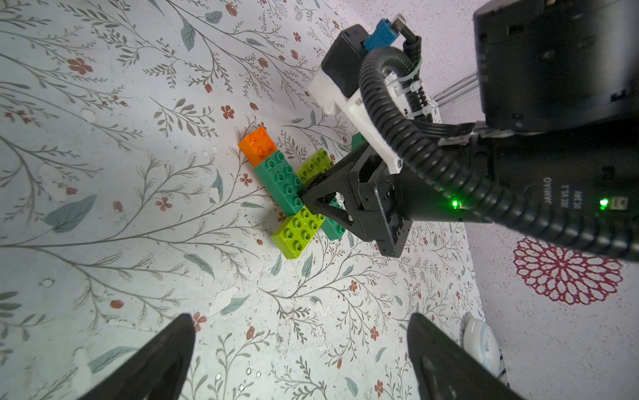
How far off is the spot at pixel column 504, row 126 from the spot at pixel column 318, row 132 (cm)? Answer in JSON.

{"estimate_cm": 25.7}

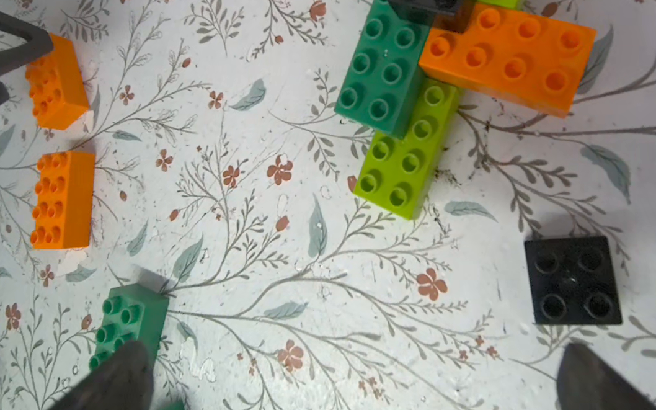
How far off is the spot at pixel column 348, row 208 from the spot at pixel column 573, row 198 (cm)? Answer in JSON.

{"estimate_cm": 11.2}

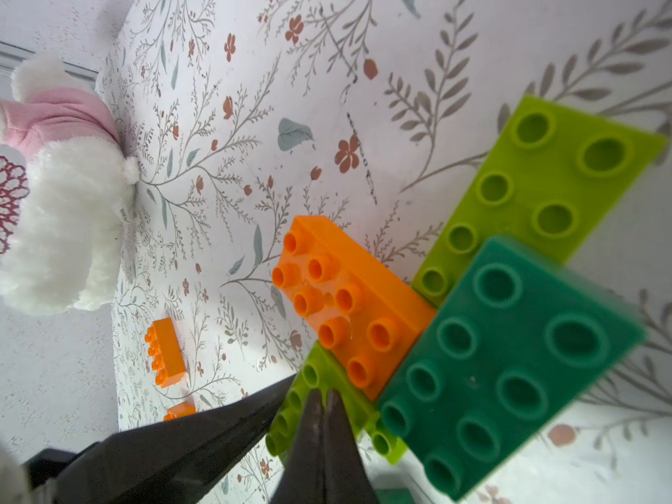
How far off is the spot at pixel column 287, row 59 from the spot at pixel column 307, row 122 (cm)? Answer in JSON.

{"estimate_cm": 4.2}

